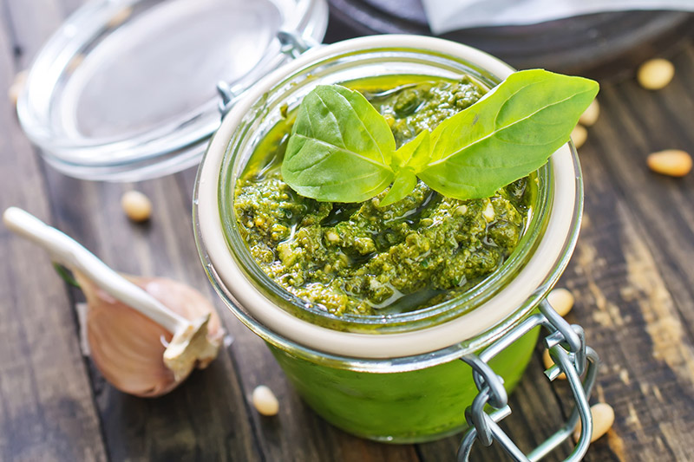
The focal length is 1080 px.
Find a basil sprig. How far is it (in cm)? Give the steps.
Position in the image: (438, 155)
Opposite edges: (282, 165), (597, 93)
Size in pixels = sqrt((597 - 282)**2 + (165 - 93)**2) = 323 px
True size ~ 7.5 cm
Depth = focal length * true size / size in pixels = 1080 * 7.5 / 323 = 25.1 cm
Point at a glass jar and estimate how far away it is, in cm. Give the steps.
Position in the image: (415, 344)
Opposite edges: (249, 91), (575, 458)
Size in pixels = sqrt((575 - 249)**2 + (458 - 91)**2) = 491 px
True size ~ 12.0 cm
Depth = focal length * true size / size in pixels = 1080 * 12.0 / 491 = 26.4 cm
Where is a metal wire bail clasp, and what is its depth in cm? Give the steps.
Position in the image: (498, 397)
Opposite edges: (465, 461), (581, 328)
Size in pixels = sqrt((581 - 465)**2 + (461 - 328)**2) = 176 px
True size ~ 4.2 cm
Depth = focal length * true size / size in pixels = 1080 * 4.2 / 176 = 25.8 cm
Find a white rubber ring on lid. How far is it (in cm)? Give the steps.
Position in the image: (393, 339)
Opposite edges: (200, 217), (565, 243)
Size in pixels = sqrt((565 - 200)**2 + (243 - 217)**2) = 366 px
True size ~ 8.5 cm
Depth = focal length * true size / size in pixels = 1080 * 8.5 / 366 = 25.1 cm
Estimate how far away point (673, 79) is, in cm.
37.8
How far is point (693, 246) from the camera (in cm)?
34.6
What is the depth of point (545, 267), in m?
0.250
